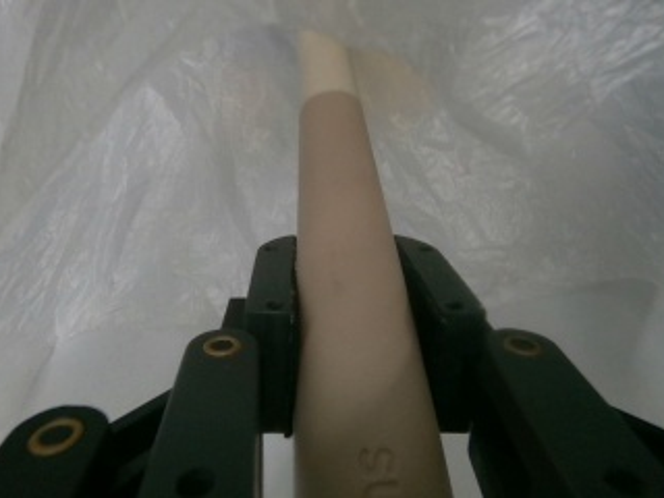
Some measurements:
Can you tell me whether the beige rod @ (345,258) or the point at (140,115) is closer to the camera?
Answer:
the beige rod @ (345,258)
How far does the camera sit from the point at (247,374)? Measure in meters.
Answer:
0.062 m
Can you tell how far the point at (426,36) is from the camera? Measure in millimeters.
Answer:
214 mm
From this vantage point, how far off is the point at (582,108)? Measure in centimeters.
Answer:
20.8 cm
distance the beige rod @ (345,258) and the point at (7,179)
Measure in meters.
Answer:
0.167 m
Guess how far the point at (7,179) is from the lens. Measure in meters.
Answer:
0.174 m
